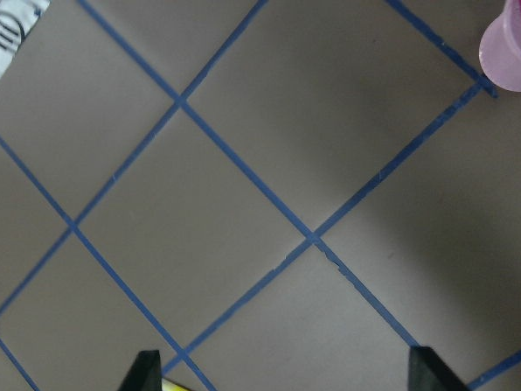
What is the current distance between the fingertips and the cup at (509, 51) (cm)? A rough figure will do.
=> 36 centimetres
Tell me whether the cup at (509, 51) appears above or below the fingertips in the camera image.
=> above
